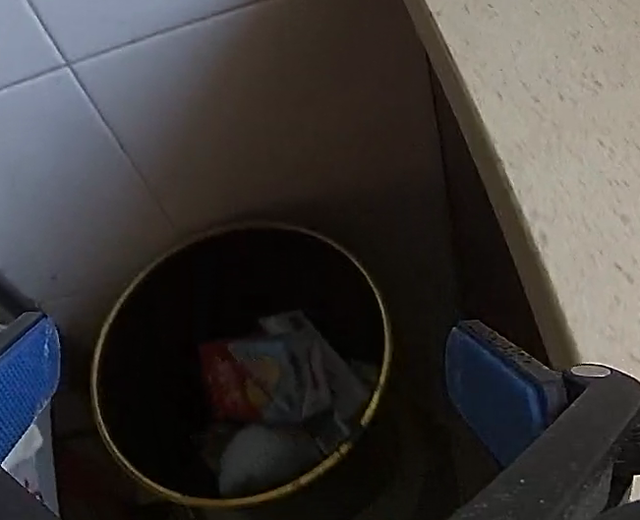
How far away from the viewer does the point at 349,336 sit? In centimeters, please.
61.1
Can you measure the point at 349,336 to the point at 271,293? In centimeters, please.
8.1
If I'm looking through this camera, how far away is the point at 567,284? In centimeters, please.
21.1
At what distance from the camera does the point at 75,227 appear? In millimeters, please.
573
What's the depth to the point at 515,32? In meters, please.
0.268
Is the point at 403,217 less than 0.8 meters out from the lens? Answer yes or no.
Yes.
